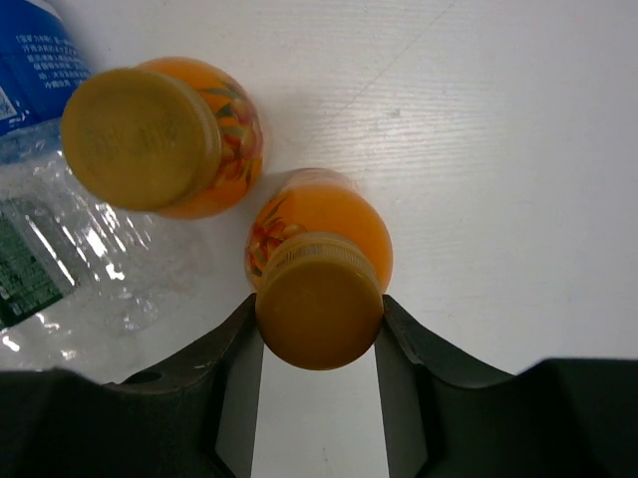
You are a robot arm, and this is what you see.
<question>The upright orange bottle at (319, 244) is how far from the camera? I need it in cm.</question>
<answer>That's 12.1 centimeters.</answer>
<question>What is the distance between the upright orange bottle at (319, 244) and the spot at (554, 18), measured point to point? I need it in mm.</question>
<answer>Around 204 millimeters, point to point.</answer>
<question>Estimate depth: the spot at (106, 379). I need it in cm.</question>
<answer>The depth is 24.7 centimeters.</answer>
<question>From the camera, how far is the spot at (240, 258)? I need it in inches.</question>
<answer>9.2 inches, roughly.</answer>
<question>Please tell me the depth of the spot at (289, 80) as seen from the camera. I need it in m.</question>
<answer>Its depth is about 0.214 meters.</answer>
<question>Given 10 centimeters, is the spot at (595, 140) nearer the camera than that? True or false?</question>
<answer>False</answer>
